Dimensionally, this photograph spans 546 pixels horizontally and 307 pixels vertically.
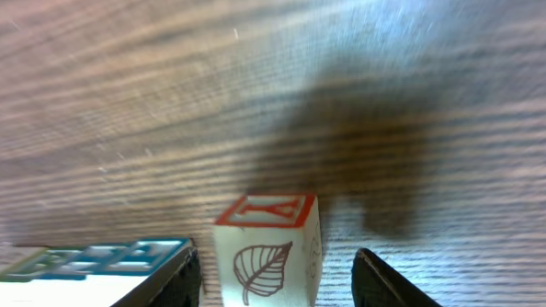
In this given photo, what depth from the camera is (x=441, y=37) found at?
0.298ft

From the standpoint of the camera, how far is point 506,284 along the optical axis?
0.329 ft

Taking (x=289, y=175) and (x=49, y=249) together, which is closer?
(x=289, y=175)

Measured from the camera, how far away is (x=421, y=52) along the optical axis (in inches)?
3.66

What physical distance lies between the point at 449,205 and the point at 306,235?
0.169ft

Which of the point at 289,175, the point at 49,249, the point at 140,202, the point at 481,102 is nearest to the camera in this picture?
the point at 481,102

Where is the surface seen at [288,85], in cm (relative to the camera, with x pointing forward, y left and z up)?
(10.7, -0.6, 2.4)

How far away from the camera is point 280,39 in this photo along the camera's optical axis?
0.342ft

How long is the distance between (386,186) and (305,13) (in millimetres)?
66

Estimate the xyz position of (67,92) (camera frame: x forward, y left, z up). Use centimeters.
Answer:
(13.5, 9.3, 2.8)

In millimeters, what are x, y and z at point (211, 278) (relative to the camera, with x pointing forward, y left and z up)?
(134, 27, -57)

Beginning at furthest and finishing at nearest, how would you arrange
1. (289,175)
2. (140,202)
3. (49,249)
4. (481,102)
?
(49,249), (140,202), (289,175), (481,102)

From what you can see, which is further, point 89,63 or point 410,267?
point 89,63

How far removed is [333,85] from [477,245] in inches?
2.91

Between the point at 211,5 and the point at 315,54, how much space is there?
4.2 centimetres

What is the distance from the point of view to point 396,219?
106 millimetres

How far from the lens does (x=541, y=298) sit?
9.8 centimetres

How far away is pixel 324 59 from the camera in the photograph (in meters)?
0.102

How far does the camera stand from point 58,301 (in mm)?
122

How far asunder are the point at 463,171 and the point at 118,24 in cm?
14.0

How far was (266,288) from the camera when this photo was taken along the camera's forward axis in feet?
0.287

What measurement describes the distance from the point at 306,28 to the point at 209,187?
0.072 meters
